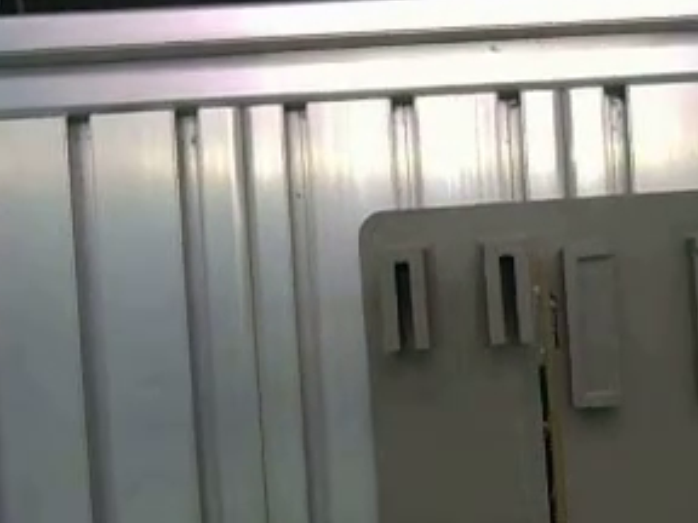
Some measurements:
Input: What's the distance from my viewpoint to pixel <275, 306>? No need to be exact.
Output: 37 centimeters.
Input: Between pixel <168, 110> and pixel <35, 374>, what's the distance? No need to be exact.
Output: 11 centimeters.
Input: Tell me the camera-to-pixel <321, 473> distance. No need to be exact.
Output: 37 centimeters.
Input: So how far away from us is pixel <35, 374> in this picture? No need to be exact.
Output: 38 centimeters.
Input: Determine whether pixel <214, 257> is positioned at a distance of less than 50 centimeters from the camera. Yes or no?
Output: Yes.
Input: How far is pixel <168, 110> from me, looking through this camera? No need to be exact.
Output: 37 centimeters.
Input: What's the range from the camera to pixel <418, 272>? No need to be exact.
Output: 33 centimeters.
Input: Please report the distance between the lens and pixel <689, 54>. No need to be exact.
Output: 35 centimeters.
